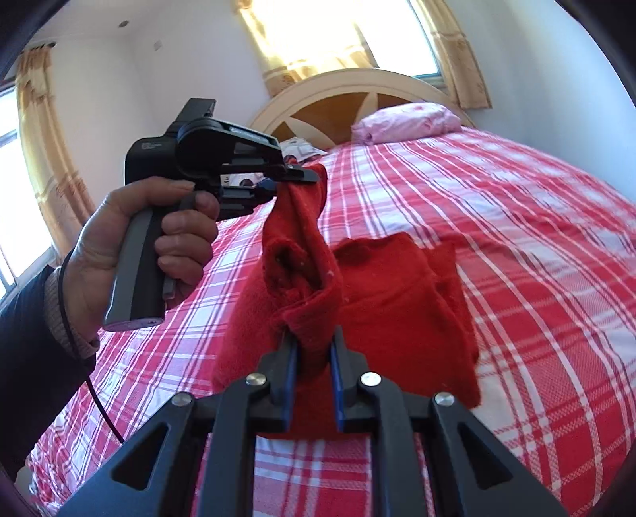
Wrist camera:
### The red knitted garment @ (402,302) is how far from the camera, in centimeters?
20.0cm, roughly.

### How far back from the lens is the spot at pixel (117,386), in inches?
Somewhere near 10.8in.

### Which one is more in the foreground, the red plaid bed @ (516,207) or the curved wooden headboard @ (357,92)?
I'd say the red plaid bed.

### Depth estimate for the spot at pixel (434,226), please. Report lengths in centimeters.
Its depth is about 32.9cm.

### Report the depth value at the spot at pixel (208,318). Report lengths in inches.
13.3in from the camera.

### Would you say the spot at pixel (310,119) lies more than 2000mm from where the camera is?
No

